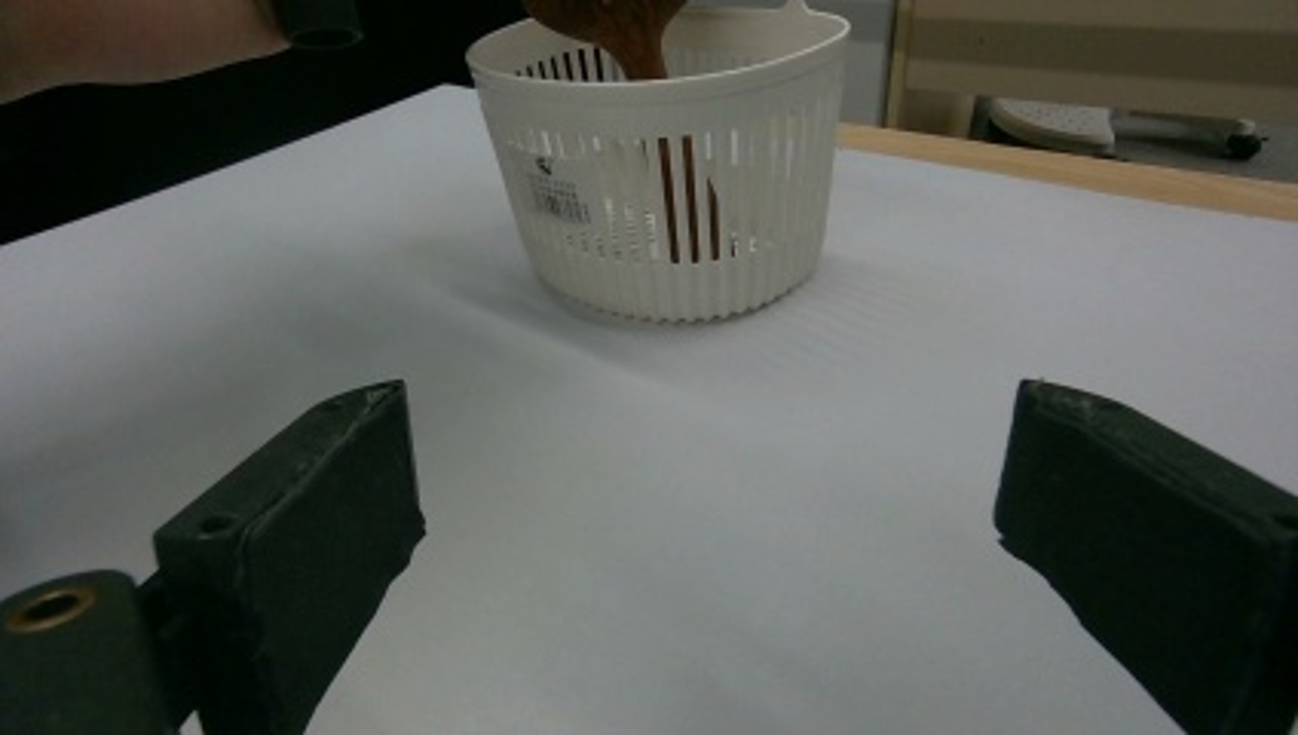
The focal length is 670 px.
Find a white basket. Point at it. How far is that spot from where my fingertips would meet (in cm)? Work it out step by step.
Where the fingertips would meet: at (700, 405), depth ≈ 11.2 cm
White basket: at (675, 237), depth ≈ 25.6 cm
Forward = object depth - fingertip depth = 25.6 - 11.2 = 14.4 cm
Right of the fingertips ≈ 0.2 cm
Down from the fingertips ≈ -5.6 cm
Total distance = sqrt(forward^2 + right^2 + down^2) = sqrt(14.4^2 + 0.2^2 + (-5.6)^2) = 15.5 cm
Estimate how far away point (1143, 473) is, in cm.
7.0
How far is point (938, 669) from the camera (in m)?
0.160
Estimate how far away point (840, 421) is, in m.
0.229
